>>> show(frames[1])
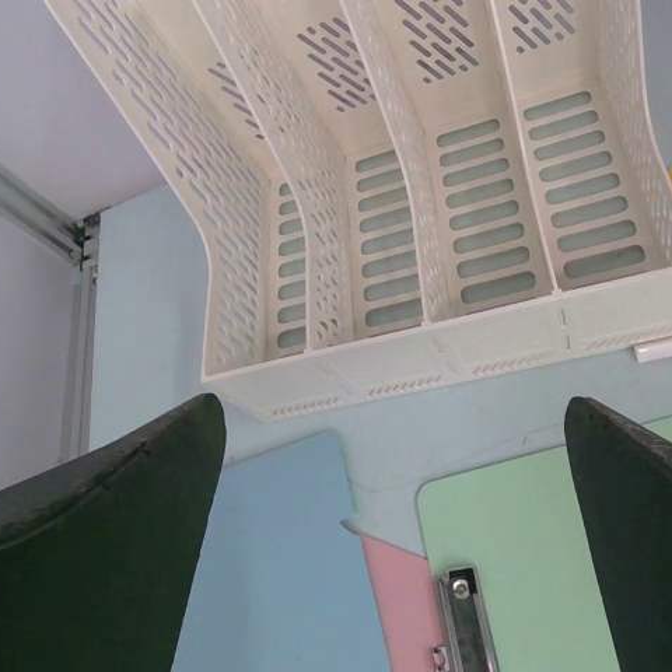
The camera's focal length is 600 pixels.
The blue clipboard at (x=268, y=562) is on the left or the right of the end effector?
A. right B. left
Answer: B. left
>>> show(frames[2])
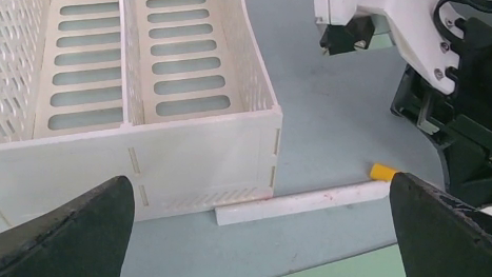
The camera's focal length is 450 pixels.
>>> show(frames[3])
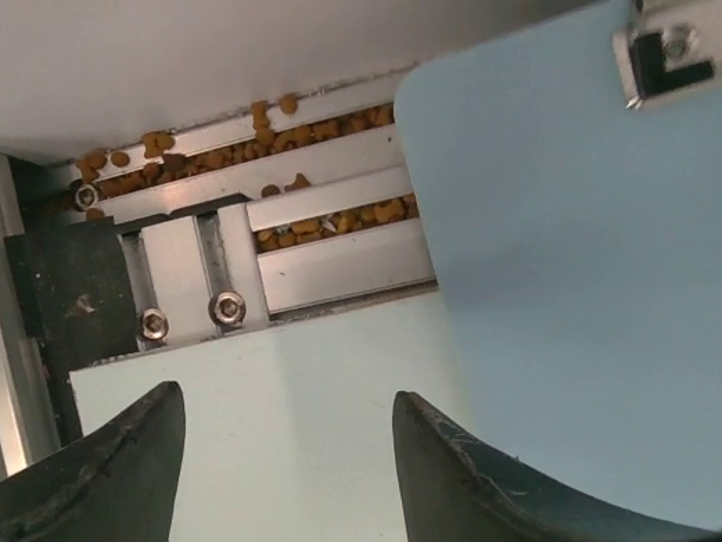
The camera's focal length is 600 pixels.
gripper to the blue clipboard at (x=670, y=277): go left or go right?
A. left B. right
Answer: B. right
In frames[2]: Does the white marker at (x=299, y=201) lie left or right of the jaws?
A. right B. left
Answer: A. right
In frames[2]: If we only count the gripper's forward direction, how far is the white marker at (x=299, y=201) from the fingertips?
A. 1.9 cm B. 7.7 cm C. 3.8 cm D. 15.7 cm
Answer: B. 7.7 cm
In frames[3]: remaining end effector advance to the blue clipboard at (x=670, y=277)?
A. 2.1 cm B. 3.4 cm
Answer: B. 3.4 cm
